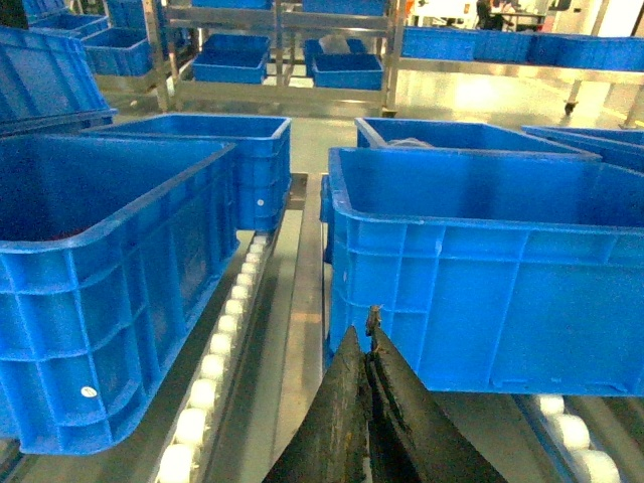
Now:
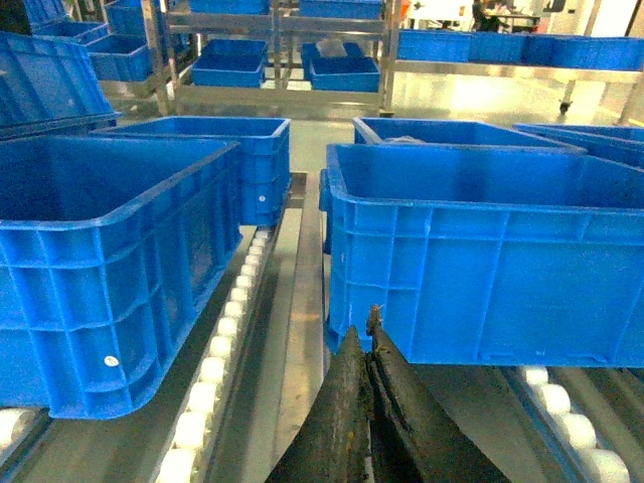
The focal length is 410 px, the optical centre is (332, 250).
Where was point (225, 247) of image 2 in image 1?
[221, 255]
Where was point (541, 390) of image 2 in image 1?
[557, 421]
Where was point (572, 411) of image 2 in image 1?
[591, 446]
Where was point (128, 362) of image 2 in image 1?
[108, 392]
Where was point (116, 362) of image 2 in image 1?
[94, 393]
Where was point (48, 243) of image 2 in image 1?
[14, 266]
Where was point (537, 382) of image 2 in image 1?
[553, 412]
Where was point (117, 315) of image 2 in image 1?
[95, 342]
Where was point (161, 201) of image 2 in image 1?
[147, 214]
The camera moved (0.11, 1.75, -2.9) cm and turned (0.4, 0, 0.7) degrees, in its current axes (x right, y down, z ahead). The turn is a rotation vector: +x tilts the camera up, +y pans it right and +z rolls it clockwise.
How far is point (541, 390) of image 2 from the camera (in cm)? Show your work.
Same point in image 1: (557, 421)
Lens distortion: small
With the camera's turn undone = (557, 421) rotated by (-0.4, 0, -0.7) degrees = (560, 422)
Disparity in y = 422 - 390 = 32 px
Pixels from centre = 422 - 250 = 172 px
Depth = (focal length * move down - pixels from centre * move ahead) / disparity = (410 * 1.75 - 172 * (-2.9)) / 32 = (717.5 - (-498.8)) / 32 = 1216.3 / 32 = 38.0 cm
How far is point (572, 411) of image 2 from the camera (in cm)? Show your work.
Same point in image 1: (591, 446)
Lens distortion: small
With the camera's turn undone = (591, 446) rotated by (-0.4, 0, -0.7) degrees = (594, 446)
Disparity in y = 446 - 411 = 35 px
Pixels from centre = 446 - 250 = 196 px
Depth = (focal length * move down - pixels from centre * move ahead) / disparity = (410 * 1.75 - 196 * (-2.9)) / 35 = (717.5 - (-568.4)) / 35 = 1285.9 / 35 = 36.7 cm
